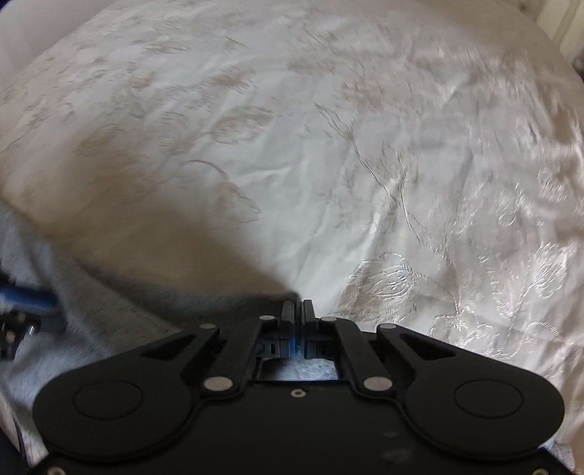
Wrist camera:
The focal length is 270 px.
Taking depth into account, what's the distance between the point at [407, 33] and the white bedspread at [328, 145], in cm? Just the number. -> 32.5
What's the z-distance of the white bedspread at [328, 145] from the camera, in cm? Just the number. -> 19.8
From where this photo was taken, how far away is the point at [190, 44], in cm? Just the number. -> 27.0
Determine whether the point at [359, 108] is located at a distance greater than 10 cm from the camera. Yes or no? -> yes
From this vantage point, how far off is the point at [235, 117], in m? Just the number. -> 0.209
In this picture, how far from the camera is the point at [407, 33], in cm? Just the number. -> 30.3
